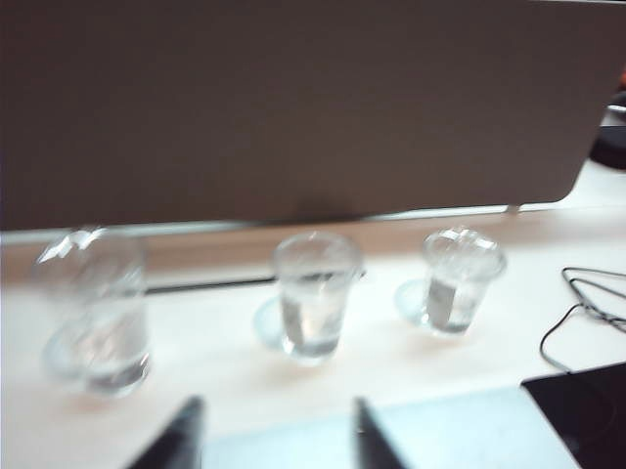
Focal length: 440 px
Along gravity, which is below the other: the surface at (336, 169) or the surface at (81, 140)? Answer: The surface at (336, 169).
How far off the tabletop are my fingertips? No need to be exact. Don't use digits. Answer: Three hundred fourteen millimetres.
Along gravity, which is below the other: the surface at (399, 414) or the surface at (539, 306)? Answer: The surface at (539, 306).
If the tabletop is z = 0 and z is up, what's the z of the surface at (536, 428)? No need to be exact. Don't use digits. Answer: Twenty-two millimetres.
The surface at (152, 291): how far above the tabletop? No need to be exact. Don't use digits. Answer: Zero millimetres.
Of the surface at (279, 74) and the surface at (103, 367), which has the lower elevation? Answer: The surface at (103, 367).
